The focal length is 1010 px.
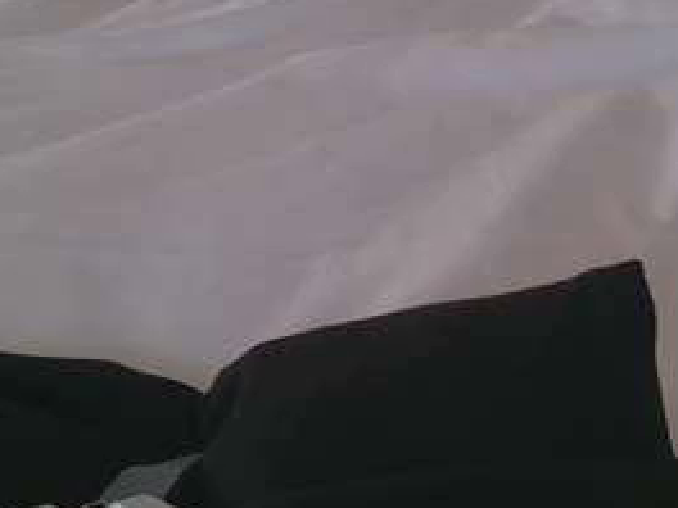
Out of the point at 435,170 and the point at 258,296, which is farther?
the point at 435,170

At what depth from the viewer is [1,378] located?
9.50 inches

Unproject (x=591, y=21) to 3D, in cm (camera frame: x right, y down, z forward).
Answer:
(12.8, -11.7, 49.7)

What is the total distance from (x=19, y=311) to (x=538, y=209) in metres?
0.15

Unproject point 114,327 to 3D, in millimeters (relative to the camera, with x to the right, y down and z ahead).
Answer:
(-57, 19, 263)

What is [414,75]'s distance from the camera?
1.325ft

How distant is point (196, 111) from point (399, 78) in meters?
0.08

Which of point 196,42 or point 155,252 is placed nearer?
point 155,252

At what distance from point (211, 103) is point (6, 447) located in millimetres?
208

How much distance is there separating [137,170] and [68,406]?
13.0 cm

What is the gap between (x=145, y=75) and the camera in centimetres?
45.3

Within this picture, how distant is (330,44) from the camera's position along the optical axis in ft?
1.54

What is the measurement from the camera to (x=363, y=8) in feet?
1.76

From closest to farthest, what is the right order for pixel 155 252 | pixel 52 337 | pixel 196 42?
1. pixel 52 337
2. pixel 155 252
3. pixel 196 42

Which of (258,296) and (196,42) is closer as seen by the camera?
(258,296)

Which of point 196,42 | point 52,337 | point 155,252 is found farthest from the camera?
point 196,42

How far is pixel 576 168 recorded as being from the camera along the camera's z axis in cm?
31.0

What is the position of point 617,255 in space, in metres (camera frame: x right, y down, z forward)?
(0.074, 0.000, 0.262)

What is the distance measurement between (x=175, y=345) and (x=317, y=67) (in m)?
0.21

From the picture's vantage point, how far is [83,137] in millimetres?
379

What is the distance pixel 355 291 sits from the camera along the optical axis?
261 mm

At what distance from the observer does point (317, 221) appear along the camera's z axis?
0.30 m

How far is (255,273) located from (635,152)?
0.13 metres
